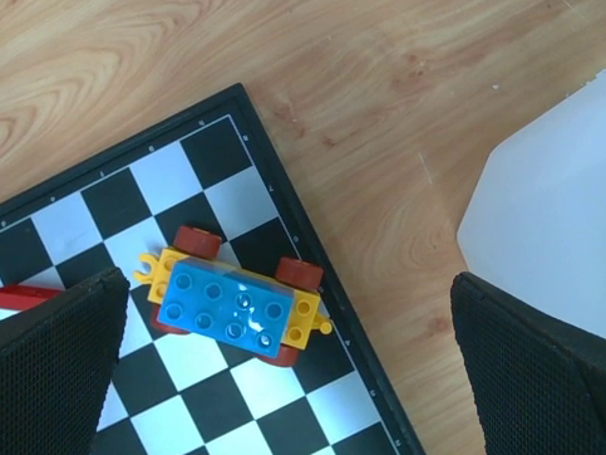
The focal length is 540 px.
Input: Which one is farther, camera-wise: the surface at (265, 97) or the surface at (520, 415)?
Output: surface at (265, 97)
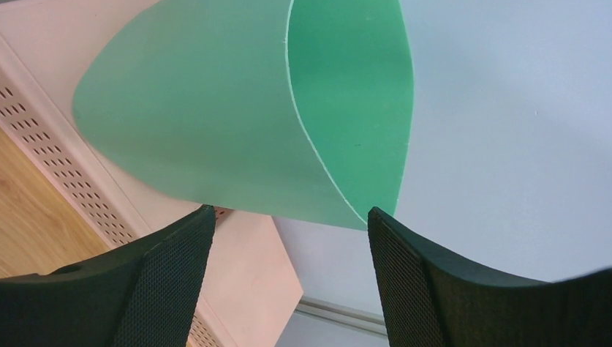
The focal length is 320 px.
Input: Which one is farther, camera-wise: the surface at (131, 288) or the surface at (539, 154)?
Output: surface at (539, 154)
